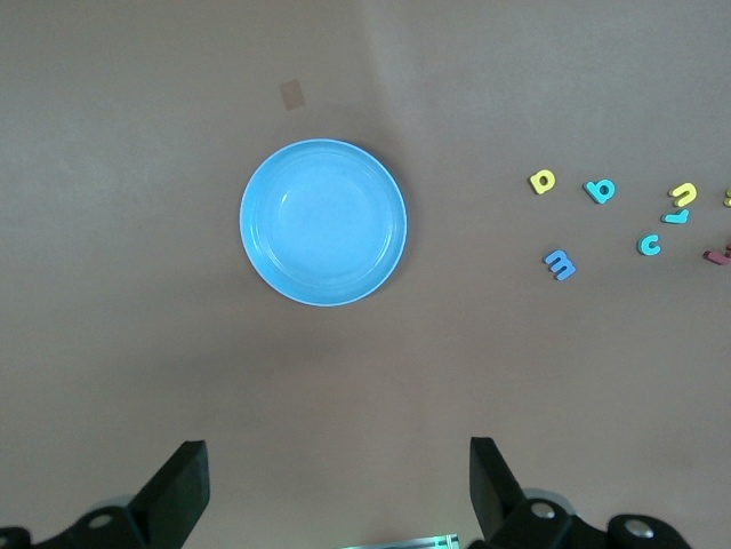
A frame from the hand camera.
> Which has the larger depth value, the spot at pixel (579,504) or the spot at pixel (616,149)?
the spot at pixel (579,504)
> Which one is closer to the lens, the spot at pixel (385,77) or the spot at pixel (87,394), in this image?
the spot at pixel (385,77)
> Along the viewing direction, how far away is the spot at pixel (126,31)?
about 19.6 in
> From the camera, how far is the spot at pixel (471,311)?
about 22.3 in
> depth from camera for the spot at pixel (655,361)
about 22.6 in
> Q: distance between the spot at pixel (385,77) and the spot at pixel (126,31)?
about 11.8 in
